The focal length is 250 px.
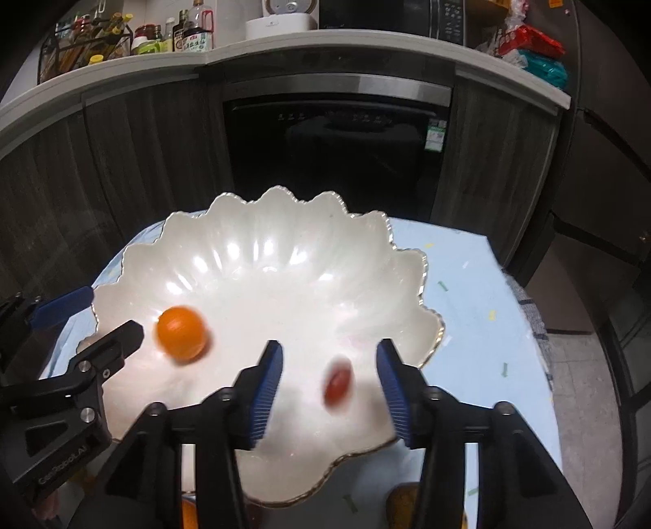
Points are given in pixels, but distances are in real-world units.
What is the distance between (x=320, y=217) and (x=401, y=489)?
9.96 inches

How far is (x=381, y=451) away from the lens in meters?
0.14

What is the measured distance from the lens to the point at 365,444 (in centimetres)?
10.3

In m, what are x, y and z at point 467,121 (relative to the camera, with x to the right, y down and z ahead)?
(0.337, -0.387, 0.452)

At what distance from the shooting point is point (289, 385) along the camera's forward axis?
0.571ft

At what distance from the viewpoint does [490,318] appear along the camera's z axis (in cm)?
21.8

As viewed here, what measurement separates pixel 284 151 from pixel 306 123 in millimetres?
104

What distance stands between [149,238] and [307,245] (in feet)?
0.85

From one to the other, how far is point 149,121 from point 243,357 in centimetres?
53.0

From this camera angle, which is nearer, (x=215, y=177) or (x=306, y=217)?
(x=306, y=217)

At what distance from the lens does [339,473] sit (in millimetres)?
132

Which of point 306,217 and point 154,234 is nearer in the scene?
point 306,217

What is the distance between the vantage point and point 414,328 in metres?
0.16

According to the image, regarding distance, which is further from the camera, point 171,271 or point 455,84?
point 455,84

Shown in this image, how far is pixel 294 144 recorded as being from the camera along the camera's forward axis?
0.59m

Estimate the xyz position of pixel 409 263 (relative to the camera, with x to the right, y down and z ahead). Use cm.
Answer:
(6.2, -1.2, 18.7)

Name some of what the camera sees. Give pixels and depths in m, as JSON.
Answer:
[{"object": "oven", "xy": [338, 155], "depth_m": 0.593}, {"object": "blurred orange", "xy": [182, 334], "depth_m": 0.163}, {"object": "tablecloth", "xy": [468, 285], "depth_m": 0.252}, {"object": "small dark red fruit", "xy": [337, 385], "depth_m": 0.164}, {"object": "white scalloped bowl", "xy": [285, 212], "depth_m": 0.267}]

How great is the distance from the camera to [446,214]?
0.65 metres
